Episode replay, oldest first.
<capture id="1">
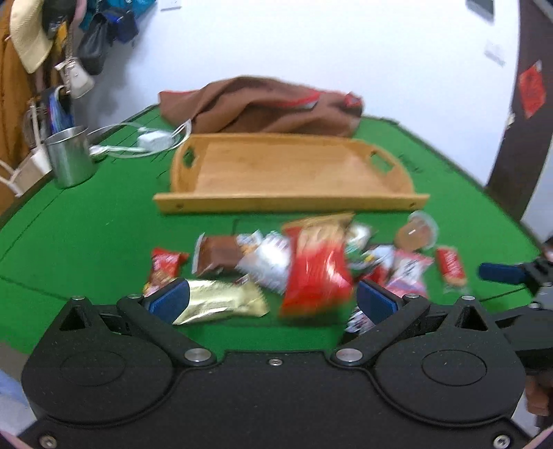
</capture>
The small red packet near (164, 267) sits 21 cm from the camera.
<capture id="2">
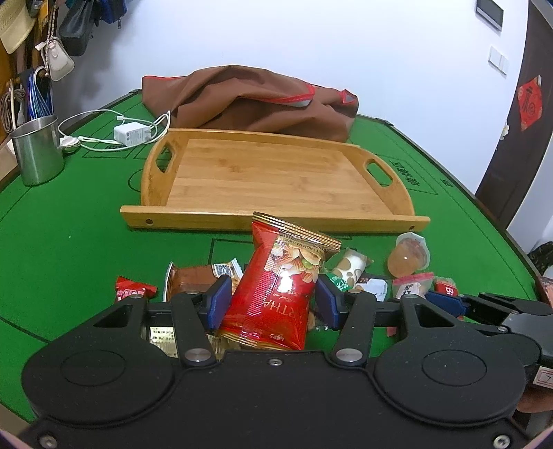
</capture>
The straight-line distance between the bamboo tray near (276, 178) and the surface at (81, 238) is 27 cm.
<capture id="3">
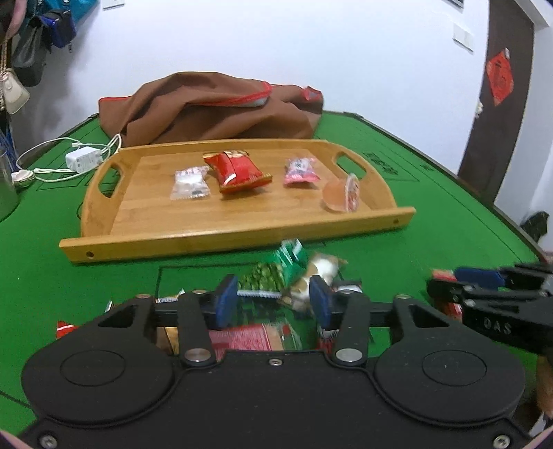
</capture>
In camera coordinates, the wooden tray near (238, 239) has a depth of 23 cm.
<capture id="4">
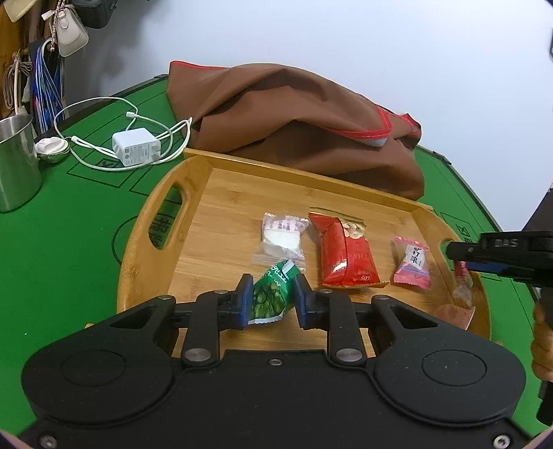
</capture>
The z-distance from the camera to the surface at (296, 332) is 18 cm.
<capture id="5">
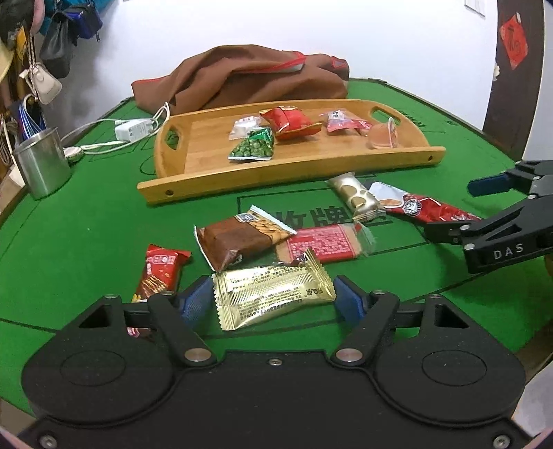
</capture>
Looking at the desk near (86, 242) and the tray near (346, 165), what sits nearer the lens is the desk.
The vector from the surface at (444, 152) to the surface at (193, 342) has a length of 36 cm.
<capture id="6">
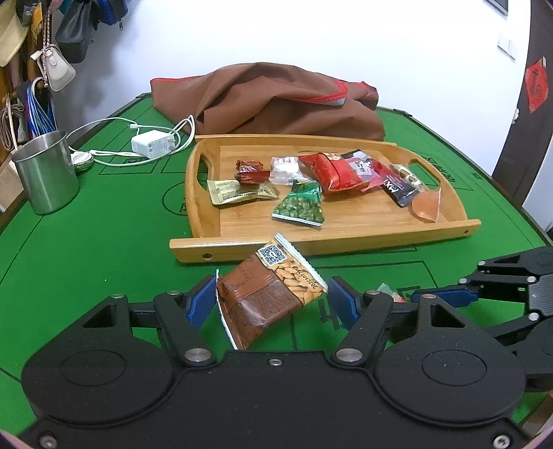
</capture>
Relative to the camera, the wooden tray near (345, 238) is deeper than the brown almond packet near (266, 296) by 9 cm.
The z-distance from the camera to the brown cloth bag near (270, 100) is 39 cm.
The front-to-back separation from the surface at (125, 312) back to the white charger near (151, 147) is 29 cm.
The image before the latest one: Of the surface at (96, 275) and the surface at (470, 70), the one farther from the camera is the surface at (470, 70).
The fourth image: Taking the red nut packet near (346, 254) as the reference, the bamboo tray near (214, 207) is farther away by 5 cm.
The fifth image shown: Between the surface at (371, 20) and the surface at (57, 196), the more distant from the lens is the surface at (371, 20).
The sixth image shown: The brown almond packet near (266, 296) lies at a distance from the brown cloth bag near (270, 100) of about 34 cm.
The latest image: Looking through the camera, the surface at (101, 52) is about 63 cm away.
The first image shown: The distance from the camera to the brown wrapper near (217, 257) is 23 cm.
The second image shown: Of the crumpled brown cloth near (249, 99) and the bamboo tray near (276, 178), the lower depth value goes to the bamboo tray.
